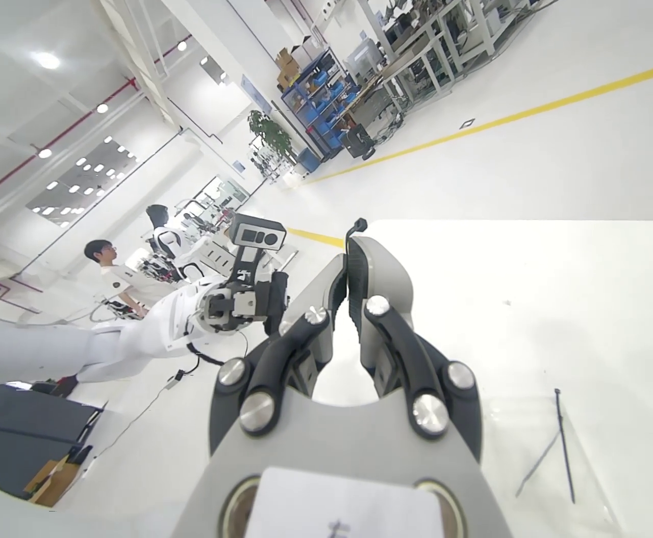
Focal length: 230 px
Work out which of the spot at pixel (206,96) and the spot at pixel (335,380) is closer to the camera.
the spot at pixel (335,380)
Compute the depth of the spot at pixel (172,251) in camera coordinates. I need it in m.
2.42 m
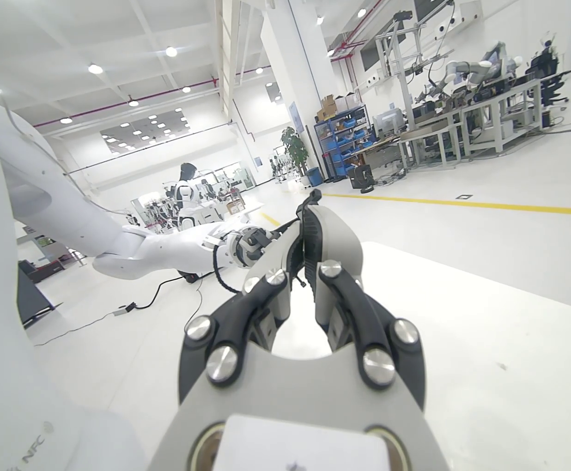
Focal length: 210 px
Work out which of the spot at pixel (75,323) and the spot at pixel (153,30) is closer to the camera.
the spot at pixel (75,323)
Compute the depth of the spot at pixel (287,67) in camera coordinates. I need it in m.
3.98 m
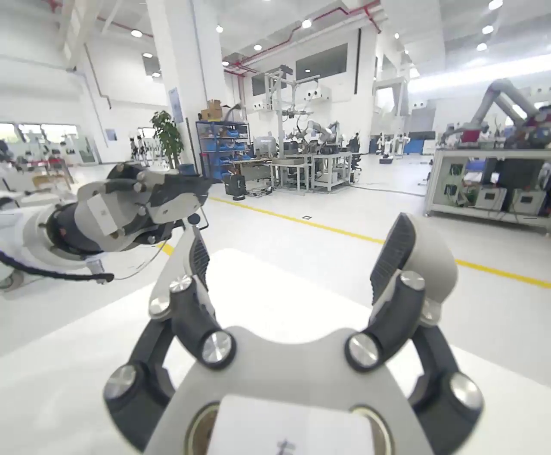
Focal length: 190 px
Work out which of the spot at pixel (309,361) and the spot at pixel (471,101) is closer to the camera.
the spot at pixel (309,361)
Compute the depth of the spot at pixel (118,148) in camera coordinates. I need it in m.
5.57 m
